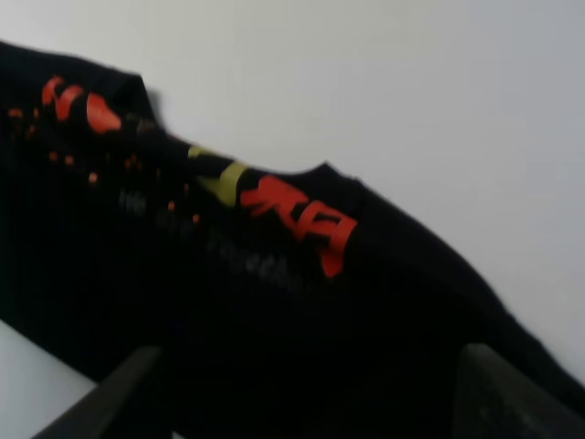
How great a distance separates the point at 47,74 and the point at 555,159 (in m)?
0.300

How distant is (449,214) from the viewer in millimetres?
318

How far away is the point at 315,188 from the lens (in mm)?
302

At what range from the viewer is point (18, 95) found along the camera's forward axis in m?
0.333

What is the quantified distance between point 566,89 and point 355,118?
12.5 cm

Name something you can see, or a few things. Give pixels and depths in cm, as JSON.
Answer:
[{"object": "characters", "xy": [293, 214], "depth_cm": 28.1}]

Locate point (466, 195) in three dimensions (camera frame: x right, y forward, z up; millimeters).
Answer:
(98, 320, 15)

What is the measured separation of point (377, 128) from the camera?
343mm

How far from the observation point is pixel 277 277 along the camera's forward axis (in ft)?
0.944

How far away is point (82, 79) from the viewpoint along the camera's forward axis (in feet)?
1.090

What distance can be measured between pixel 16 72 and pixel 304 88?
175 millimetres

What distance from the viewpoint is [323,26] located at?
0.370 meters

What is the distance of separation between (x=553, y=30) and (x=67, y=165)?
30.1 centimetres

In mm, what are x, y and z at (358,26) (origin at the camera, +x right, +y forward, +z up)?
(42, 366, 127)

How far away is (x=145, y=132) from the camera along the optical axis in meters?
0.306
